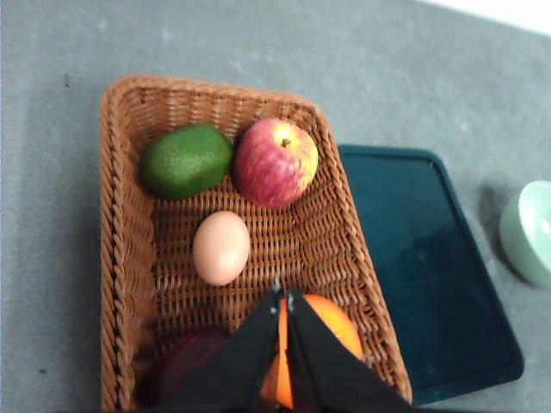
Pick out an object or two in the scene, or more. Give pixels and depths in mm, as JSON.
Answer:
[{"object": "egg", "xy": [221, 247], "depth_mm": 294}, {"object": "red-and-yellow apple", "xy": [275, 162], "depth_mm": 313}, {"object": "green avocado-like fruit", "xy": [187, 158], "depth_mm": 301}]

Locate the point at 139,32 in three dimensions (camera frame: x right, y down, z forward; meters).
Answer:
(-0.160, -0.189, 0.428)

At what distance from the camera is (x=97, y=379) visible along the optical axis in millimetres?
269

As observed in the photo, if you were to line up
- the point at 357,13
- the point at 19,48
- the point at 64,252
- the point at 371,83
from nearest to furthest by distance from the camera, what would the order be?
the point at 64,252 → the point at 19,48 → the point at 371,83 → the point at 357,13

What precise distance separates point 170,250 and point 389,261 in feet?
0.721

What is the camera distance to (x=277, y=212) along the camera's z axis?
375mm

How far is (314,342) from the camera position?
91 mm

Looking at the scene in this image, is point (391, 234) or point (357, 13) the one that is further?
point (357, 13)

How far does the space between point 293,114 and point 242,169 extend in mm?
91

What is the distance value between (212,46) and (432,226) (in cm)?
33.1

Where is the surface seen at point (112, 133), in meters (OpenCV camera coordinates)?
(-0.127, -0.053, 0.287)

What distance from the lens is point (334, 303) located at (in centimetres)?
29.4

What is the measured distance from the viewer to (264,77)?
0.467m

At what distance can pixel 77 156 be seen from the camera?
337 millimetres

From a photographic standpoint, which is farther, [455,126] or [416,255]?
[455,126]

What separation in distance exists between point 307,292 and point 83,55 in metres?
0.317

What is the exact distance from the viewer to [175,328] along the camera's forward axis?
294 millimetres

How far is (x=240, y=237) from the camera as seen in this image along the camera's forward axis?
30.5 cm
